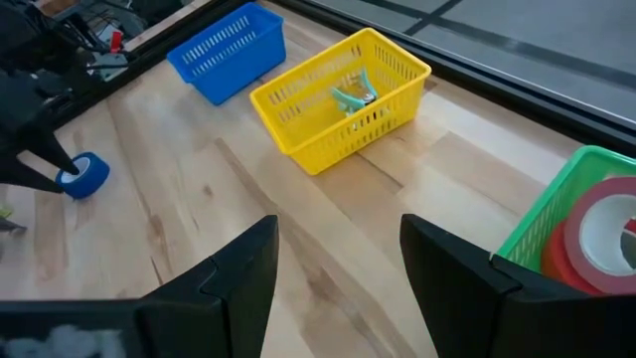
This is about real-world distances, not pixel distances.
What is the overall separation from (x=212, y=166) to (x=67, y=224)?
20.2cm

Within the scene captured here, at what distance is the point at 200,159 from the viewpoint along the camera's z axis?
39.7cm

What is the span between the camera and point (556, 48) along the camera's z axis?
1.503 meters

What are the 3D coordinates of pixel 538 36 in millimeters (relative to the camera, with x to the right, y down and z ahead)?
(1100, -696, 1581)

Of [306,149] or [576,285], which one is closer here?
[576,285]

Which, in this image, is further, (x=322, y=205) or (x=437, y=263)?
(x=322, y=205)

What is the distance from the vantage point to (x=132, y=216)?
0.374m

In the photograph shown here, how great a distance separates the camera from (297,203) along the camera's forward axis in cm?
31.5

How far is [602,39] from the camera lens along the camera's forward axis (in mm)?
1455

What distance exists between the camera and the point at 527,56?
1531mm

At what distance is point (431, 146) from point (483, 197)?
68 mm

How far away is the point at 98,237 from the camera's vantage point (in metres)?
0.370

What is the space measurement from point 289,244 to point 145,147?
0.282 metres

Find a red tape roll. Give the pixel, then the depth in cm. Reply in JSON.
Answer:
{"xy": [596, 234], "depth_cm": 18.5}

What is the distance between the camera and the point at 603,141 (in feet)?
0.817

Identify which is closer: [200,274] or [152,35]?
[200,274]

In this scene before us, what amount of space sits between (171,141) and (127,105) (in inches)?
6.54

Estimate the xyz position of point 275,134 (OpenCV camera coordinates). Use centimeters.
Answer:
(-3.6, -3.9, 29.5)
